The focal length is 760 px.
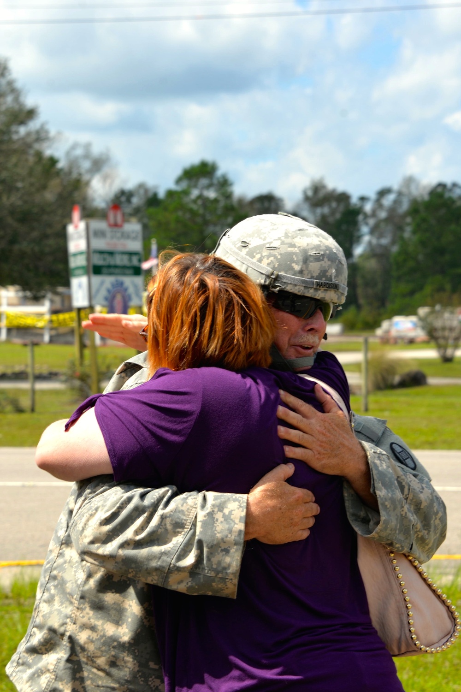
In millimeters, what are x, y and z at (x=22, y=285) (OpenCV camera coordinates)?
(-8639, -2507, 31734)

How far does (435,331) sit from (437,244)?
143ft

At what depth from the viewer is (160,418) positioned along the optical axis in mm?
1588

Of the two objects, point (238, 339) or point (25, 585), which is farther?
point (25, 585)

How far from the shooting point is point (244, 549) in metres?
1.63

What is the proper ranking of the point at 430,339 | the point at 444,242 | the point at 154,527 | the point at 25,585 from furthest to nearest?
the point at 444,242
the point at 430,339
the point at 25,585
the point at 154,527

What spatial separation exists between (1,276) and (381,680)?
102 ft

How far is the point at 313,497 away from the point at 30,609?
3171 millimetres

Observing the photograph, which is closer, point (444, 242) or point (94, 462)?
point (94, 462)

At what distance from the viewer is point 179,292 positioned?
1.70 metres

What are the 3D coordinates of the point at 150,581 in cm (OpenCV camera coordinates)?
(-17, 49, 160)

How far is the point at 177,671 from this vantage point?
1652 mm

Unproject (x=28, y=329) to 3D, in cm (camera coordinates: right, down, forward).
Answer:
(-1379, -110, 5228)

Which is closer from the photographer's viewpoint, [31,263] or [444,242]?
[31,263]

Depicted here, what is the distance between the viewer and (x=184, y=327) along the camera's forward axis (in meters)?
1.68

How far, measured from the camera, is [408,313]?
217 feet

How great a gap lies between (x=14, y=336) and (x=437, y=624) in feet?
170

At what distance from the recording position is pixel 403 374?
1992cm

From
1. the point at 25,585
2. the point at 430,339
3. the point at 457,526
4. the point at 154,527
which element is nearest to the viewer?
the point at 154,527

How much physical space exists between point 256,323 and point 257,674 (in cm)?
74

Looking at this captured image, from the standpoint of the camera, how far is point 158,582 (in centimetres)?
159

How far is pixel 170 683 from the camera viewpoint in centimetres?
167

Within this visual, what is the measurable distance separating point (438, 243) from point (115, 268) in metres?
61.4
